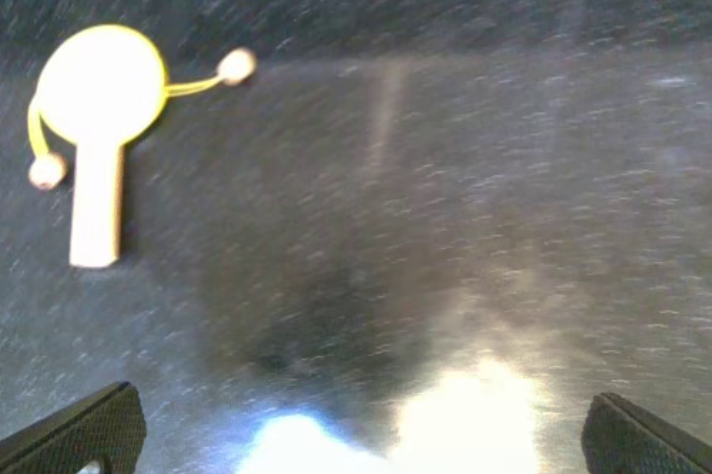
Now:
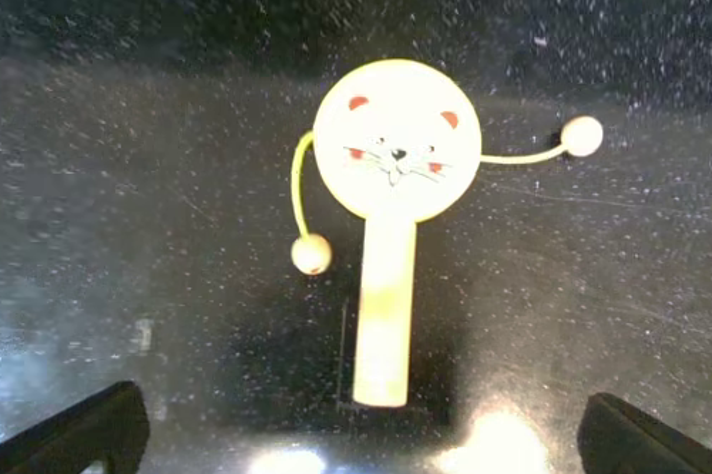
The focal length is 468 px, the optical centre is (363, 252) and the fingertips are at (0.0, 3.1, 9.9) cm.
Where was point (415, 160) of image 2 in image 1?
[113, 94]
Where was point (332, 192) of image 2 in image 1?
[53, 125]
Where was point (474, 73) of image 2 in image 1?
[166, 34]
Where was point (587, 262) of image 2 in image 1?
[254, 158]
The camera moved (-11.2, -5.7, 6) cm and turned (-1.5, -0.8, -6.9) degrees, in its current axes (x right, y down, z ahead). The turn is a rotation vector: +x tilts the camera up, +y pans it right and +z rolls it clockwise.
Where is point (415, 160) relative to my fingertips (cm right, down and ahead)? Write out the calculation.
Match in image 1: (113, 94)
Lens distortion: small
With the camera's turn undone = (113, 94) rotated by (1.5, 0.8, 6.9) degrees = (140, 53)
Disparity in x = 140 - 415 = -275 px
Pixels from centre = 140 - 363 = -223 px
Depth = (focal length · move right - pixels from centre · move ahead) / disparity = (468 · (-11.2) - (-223) · 6) / (-275) = (-5241.6 - (-1338)) / (-275) = -3903.6 / (-275) = 14.2 cm
Right of the camera = (x - centre x) · depth / focal length = (415 - 363) · 14.2 / 468 = 1.6 cm
Down from the camera = (y - centre y) · depth / focal length = (160 - 252) · 14.2 / 468 = -2.8 cm
Offset = (right, down, depth) - fingertips = (1.6, -2.8, 14.2) - (0.0, 3.1, 9.9) = (1.6, -5.9, 4.3) cm
Would the fingertips close on that exact spot? no
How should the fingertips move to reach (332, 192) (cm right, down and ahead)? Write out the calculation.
Match in image 1: (53, 125)
Lens distortion: small
With the camera's turn undone = (53, 125) rotated by (1.5, 0.8, 6.9) degrees = (78, 77)
Disparity in x = 78 - 332 = -254 px
Pixels from centre = 78 - 363 = -285 px
Depth = (focal length · move right - pixels from centre · move ahead) / disparity = (468 · (-11.2) - (-285) · 6) / (-254) = (-5241.6 - (-1710)) / (-254) = -3531.6 / (-254) = 13.9 cm
Right of the camera = (x - centre x) · depth / focal length = (332 - 363) · 13.9 / 468 = -0.9 cm
Down from the camera = (y - centre y) · depth / focal length = (192 - 252) · 13.9 / 468 = -1.8 cm
Offset = (right, down, depth) - fingertips = (-0.9, -1.8, 13.9) - (0.0, 3.1, 9.9) = (-0.9, -4.9, 4.0) cm
Would the fingertips close on that exact spot? no
